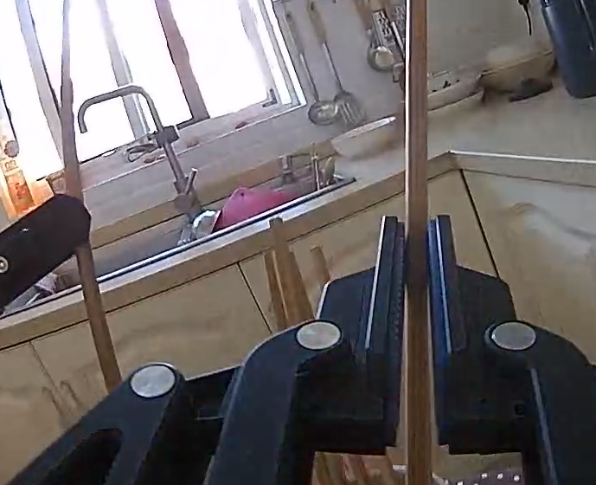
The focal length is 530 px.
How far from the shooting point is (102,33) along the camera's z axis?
1.432 m

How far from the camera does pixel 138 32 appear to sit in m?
1.457

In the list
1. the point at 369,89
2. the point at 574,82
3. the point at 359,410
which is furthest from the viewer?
the point at 369,89

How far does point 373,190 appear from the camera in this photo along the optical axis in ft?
3.020

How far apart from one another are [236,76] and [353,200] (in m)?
0.789

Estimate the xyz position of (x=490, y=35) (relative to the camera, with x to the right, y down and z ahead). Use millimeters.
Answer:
(583, -626, 1459)

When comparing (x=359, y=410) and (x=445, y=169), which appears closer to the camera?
(x=359, y=410)

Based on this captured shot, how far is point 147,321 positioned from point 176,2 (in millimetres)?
1004

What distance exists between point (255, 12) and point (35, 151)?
0.799 metres

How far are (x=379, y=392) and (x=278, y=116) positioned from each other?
56.03 inches

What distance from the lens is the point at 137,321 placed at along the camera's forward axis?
91.2 cm

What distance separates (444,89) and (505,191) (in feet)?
1.931

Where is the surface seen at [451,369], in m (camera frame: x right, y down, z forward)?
(0.021, 0.019, 0.075)

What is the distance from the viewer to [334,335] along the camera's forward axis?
0.081 metres

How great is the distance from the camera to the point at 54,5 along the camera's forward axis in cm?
139.4

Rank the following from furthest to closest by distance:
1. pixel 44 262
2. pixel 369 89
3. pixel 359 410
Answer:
pixel 369 89 > pixel 44 262 > pixel 359 410

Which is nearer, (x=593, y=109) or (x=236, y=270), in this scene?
(x=593, y=109)

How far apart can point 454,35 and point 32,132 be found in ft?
4.356

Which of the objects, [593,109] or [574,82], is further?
[574,82]

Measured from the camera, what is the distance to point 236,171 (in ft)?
4.733

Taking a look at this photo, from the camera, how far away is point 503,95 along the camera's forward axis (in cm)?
128.6

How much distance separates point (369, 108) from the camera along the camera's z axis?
58.22 inches

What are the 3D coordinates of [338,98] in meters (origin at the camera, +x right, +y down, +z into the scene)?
(0.112, -0.404, 1.457)
